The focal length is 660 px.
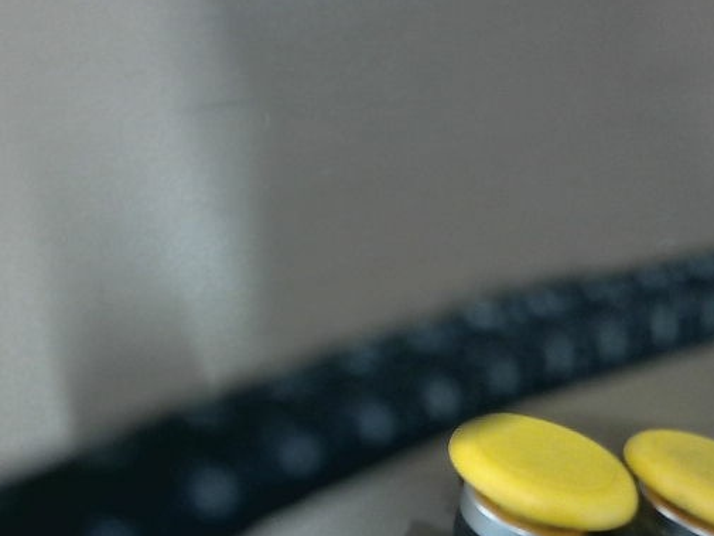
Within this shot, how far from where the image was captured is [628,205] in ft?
0.51

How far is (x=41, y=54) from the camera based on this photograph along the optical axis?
145 millimetres

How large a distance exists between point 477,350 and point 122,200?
9.1 cm

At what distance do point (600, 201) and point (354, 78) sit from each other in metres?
0.06

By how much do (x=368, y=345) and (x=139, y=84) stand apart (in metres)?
0.08

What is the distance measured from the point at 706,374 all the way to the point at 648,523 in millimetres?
48

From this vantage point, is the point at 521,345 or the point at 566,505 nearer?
the point at 566,505

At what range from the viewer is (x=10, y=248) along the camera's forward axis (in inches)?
5.93

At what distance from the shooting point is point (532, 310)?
158 millimetres

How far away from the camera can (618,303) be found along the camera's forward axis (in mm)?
159

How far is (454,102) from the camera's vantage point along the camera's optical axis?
0.15 m

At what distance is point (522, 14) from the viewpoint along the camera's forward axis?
0.486 feet

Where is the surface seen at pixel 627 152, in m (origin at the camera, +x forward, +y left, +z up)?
(0.153, -0.062, 0.027)

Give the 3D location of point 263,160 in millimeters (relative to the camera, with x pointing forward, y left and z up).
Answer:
(150, 21, 25)

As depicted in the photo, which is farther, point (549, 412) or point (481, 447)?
point (549, 412)

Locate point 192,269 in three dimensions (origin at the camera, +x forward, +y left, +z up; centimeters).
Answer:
(15.3, 3.9, 0.0)

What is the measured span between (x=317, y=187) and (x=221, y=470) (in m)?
0.07

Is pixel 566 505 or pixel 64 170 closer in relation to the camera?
pixel 566 505

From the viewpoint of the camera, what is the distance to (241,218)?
5.99 inches

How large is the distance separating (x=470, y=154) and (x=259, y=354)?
0.224 ft

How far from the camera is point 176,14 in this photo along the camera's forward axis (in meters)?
0.14
